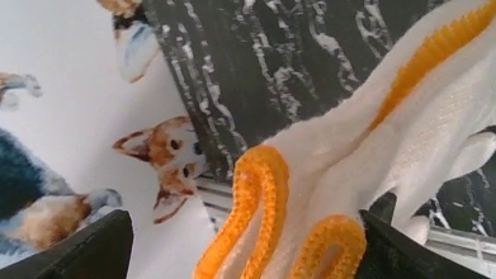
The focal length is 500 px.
The white glove at (287, 253), left of the hand or right of it?
Answer: Right.
Give me the depth of the white glove at (287, 253).
Answer: 4.8 in.
